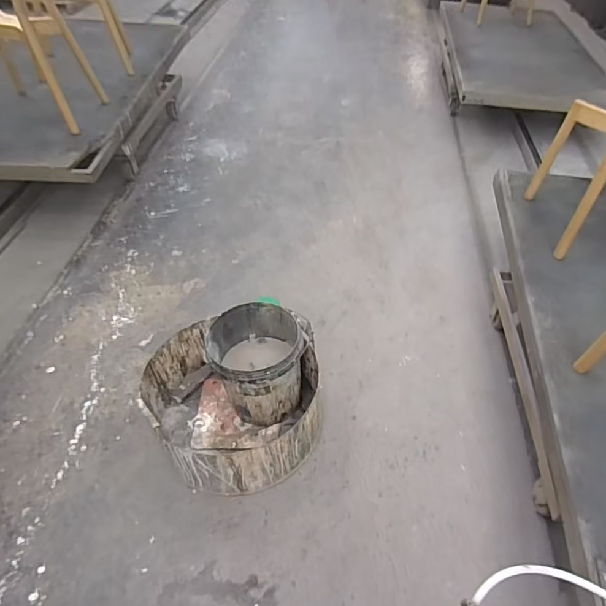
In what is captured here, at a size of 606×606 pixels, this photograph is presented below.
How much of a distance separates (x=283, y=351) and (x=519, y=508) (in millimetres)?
957

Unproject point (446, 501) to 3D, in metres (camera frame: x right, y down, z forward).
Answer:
(0.482, 0.661, 1.410)

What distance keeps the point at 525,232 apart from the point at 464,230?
630 mm

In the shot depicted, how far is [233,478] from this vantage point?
55.79 inches

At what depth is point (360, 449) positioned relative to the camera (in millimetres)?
1574

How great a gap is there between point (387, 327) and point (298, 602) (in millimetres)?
1114

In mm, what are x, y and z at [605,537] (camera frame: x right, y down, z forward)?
(712, 553, 948)

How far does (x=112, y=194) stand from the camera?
270.7cm

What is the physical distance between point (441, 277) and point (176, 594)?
163.7 centimetres

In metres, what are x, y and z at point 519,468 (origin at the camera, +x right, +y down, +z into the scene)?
(0.768, 0.587, 1.477)

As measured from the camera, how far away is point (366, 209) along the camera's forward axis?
2628 millimetres

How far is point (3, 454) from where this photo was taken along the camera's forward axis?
1660 millimetres

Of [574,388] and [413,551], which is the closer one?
[574,388]

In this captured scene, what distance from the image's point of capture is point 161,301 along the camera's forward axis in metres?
2.17

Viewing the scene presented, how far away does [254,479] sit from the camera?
4.750 ft

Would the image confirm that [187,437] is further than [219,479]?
Yes

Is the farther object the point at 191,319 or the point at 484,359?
the point at 191,319

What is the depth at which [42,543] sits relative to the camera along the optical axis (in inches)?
56.59

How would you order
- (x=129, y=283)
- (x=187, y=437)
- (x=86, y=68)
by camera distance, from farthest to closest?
(x=86, y=68)
(x=129, y=283)
(x=187, y=437)

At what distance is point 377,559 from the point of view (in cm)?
131.0

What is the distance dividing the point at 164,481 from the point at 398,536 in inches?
30.96

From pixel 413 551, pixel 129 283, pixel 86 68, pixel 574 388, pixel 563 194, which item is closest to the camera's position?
pixel 574 388

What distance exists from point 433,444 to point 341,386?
0.42 m
